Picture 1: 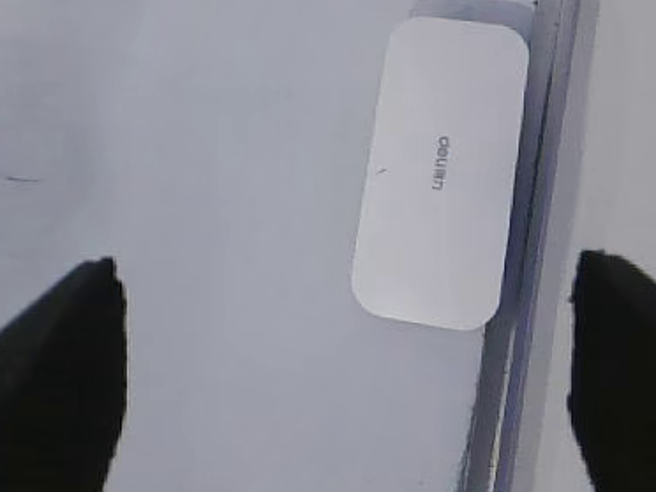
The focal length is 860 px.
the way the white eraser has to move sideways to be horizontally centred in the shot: left.
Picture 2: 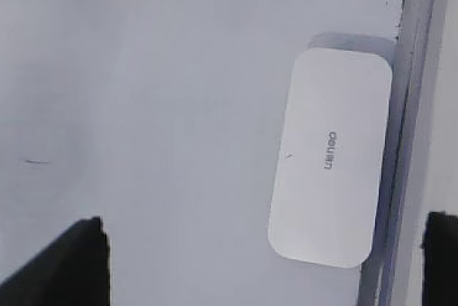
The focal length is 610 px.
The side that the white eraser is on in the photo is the right.
